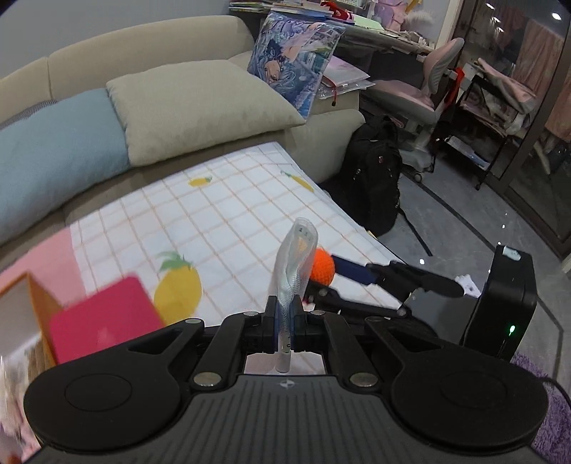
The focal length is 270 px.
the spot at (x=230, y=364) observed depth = 6.6 cm
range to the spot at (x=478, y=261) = 103.8 cm
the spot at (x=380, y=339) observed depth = 7.8 cm
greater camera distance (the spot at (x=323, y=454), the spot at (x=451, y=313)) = the spot at (x=451, y=313)
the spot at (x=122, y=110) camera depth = 46.6 cm
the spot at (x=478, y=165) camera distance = 137.8 cm
